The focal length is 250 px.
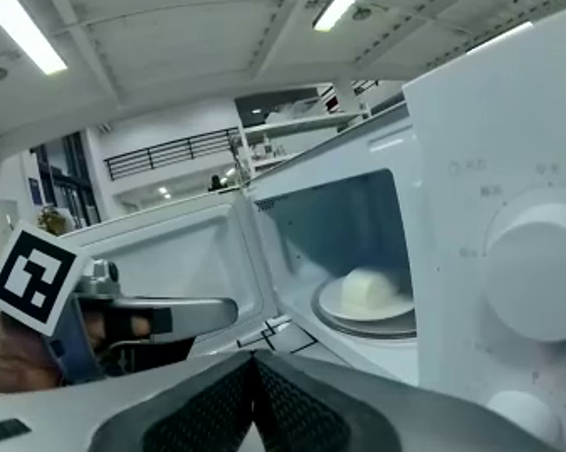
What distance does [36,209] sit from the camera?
2.843m

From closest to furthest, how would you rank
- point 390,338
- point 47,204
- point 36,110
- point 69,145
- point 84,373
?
point 84,373, point 390,338, point 36,110, point 47,204, point 69,145

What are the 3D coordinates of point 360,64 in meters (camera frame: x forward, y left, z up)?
(3.710, -1.310, 2.620)

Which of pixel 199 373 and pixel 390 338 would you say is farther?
pixel 390 338

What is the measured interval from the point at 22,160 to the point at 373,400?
4.871 m

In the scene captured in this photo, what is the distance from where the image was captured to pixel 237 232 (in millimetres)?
401

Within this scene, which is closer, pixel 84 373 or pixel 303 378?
pixel 303 378

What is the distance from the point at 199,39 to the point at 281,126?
1.366m

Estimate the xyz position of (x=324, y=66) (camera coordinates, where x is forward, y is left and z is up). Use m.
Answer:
(3.567, -0.694, 2.466)

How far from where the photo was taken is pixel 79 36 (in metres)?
1.322

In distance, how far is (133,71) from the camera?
2356 millimetres

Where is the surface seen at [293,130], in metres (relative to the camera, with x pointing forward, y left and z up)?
(3.168, -0.144, 1.236)

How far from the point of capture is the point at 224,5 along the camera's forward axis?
1889 millimetres

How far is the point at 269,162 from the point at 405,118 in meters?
2.891

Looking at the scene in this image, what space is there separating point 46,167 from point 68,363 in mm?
5394

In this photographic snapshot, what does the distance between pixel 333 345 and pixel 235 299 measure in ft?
0.586

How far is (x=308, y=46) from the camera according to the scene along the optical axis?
298.4 centimetres

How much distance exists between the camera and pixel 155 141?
14.419 ft

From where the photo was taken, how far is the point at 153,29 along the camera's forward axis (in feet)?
6.099

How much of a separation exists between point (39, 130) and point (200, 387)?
4.004 metres

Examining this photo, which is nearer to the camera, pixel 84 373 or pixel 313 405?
pixel 313 405

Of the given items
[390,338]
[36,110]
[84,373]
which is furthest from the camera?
[36,110]

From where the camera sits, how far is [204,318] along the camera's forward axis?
7.33 inches
